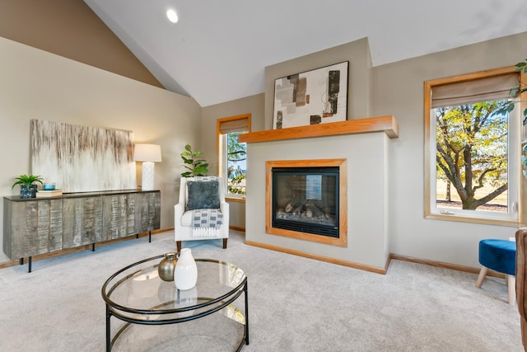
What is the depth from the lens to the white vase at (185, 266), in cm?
148.6
